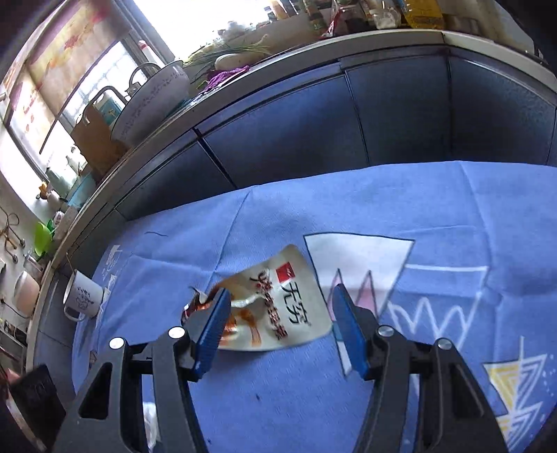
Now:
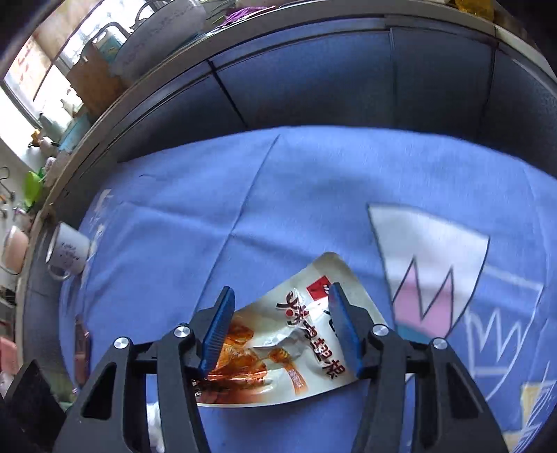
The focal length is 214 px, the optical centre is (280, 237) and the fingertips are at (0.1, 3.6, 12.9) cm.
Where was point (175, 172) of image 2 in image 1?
[173, 229]
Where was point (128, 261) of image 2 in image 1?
[139, 302]
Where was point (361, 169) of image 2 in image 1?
[301, 210]
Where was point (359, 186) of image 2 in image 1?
[298, 224]
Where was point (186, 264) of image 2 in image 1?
[182, 298]
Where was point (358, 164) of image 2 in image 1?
[299, 207]
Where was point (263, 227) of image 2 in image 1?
[236, 264]
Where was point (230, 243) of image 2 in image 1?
[214, 279]
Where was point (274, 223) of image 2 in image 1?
[243, 260]
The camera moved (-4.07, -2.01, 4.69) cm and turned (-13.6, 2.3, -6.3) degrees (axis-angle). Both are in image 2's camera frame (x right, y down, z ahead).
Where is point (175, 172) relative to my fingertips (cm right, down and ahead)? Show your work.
Same point in image 1: (173, 229)
Lens distortion: too large to triangulate
Depth ≈ 24.9 cm
Right of the camera ≈ -13.9 cm
Down from the camera ≈ -8.6 cm
Offset = (right, down, depth) - fingertips = (-13.9, -8.6, 24.9) - (0.1, 3.6, 12.9) = (-14.0, -12.2, 12.0) cm
If I closed now, would that point be between the fingertips? no
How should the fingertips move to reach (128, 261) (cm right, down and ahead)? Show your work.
Same point in image 1: (139, 302)
Lens distortion: too large to triangulate
Depth ≈ 21.3 cm
Right of the camera ≈ -18.6 cm
Down from the camera ≈ 2.9 cm
Offset = (right, down, depth) - fingertips = (-18.6, 2.9, 21.3) - (0.1, 3.6, 12.9) = (-18.7, -0.7, 8.4) cm
If I closed now, would that point be between the fingertips? no
